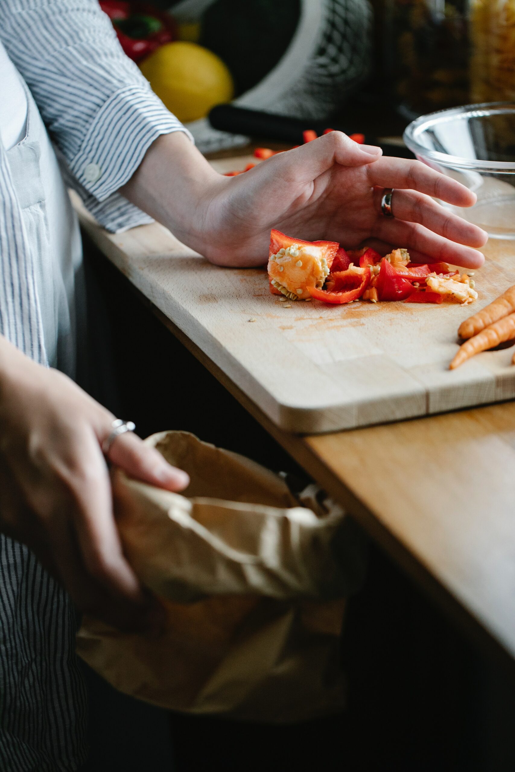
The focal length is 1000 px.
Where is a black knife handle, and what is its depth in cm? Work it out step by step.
Pixel: (283, 127)
Edges: (209, 115), (410, 150)
Size in the image = √((410 - 209)² + (150 - 115)²) = 204 px
Real size ≈ 13.8 cm
Depth = focal length · real size / size in the image = 1000 · 13.8 / 204 = 67.6 cm
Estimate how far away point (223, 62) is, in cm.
82.1
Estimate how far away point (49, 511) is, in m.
0.375
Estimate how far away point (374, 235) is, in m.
0.533
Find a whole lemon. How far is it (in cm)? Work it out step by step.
Pixel: (188, 79)
Edges: (147, 58), (229, 100)
Size in the image = √((229 - 147)² + (100 - 58)²) = 92 px
Real size ≈ 7.3 cm
Depth = focal length · real size / size in the image = 1000 · 7.3 / 92 = 79.3 cm
